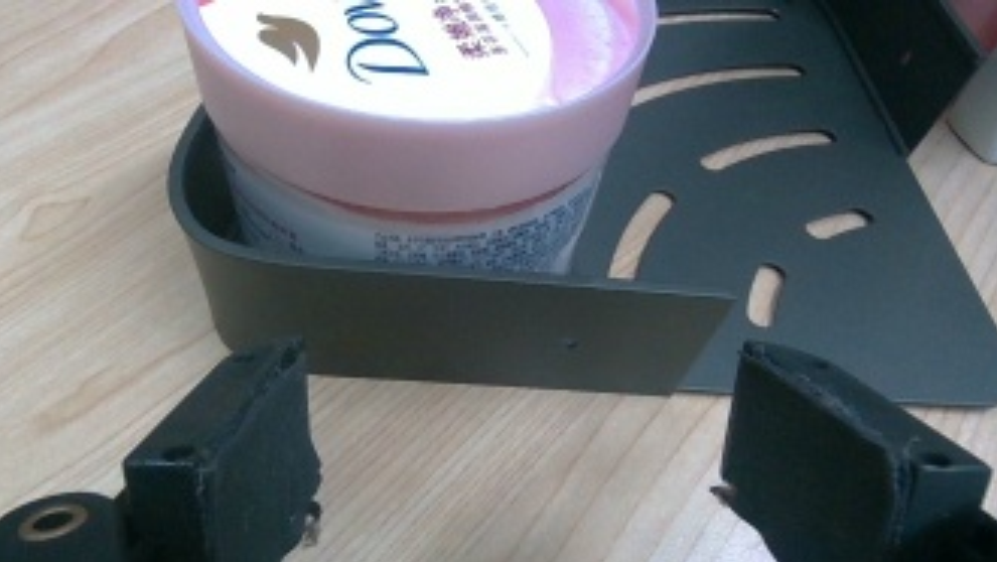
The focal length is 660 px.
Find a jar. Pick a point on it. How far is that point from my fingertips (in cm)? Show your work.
Where the fingertips would meet: pixel (515, 406), depth ≈ 11.4 cm
Jar: pixel (424, 92), depth ≈ 11.3 cm
Ahead = object depth - fingertip depth = 11.3 - 11.4 = -0.1 cm
Right of the fingertips ≈ -1.6 cm
Down from the fingertips ≈ -5.4 cm
Total distance = √(ahead² + right² + down²) = √((-0.1)² + (-1.6)² + (-5.4)²) = 5.6 cm
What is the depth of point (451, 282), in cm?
13.4
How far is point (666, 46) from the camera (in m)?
0.257
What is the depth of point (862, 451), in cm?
6.6
